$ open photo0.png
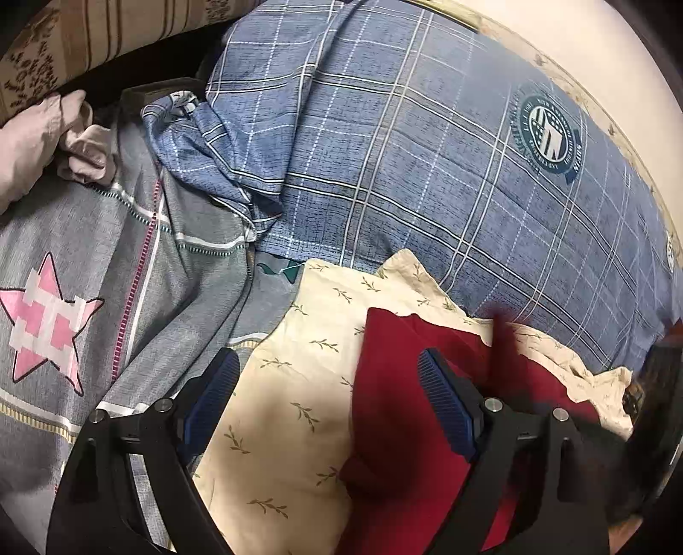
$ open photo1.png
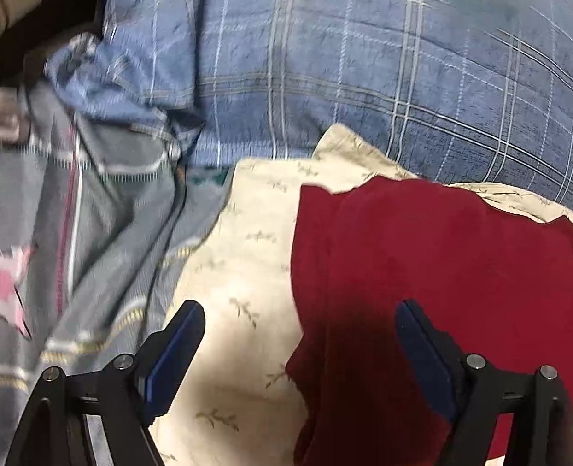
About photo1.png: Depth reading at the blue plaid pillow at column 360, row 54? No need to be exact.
27 centimeters
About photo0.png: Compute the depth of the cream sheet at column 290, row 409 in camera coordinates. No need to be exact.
18 centimeters
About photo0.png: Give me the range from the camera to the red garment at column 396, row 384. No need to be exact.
18 centimeters
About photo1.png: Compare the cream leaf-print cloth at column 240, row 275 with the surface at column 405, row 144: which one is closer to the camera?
The cream leaf-print cloth at column 240, row 275
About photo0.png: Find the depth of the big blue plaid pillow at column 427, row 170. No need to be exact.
29 centimeters
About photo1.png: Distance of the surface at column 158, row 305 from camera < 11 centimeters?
Nope
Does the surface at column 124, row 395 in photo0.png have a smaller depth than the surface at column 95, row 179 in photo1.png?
Yep
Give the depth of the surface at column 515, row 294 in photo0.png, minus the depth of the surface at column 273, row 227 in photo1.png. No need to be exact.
6 centimeters
